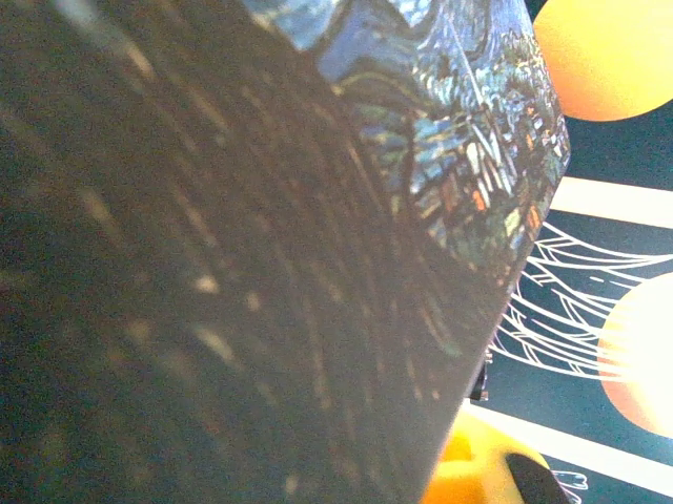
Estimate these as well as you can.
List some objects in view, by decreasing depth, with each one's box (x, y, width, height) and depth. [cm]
yellow object: [599, 273, 74, 165]; 52.5 cm
yellow object: [534, 0, 139, 121]; 47.1 cm

